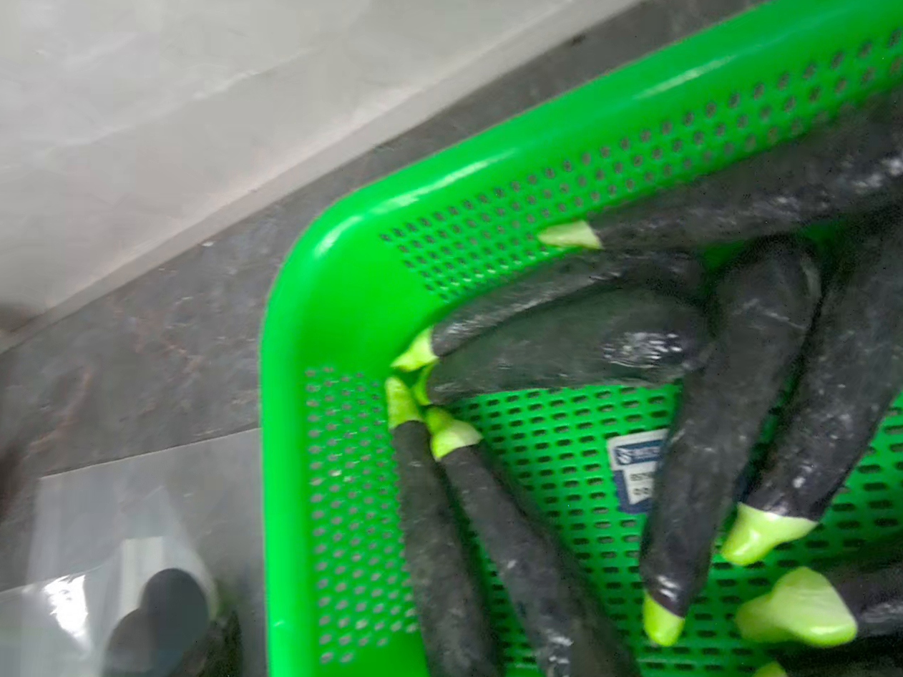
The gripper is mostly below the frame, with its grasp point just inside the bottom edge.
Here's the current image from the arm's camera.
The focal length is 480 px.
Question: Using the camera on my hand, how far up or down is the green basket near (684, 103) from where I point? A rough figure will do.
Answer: 4 inches up

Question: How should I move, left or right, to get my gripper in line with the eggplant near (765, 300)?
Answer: Right

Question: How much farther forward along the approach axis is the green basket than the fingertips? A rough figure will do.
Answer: Around 5 inches

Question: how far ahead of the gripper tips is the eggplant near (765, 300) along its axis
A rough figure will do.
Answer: Around 5 inches

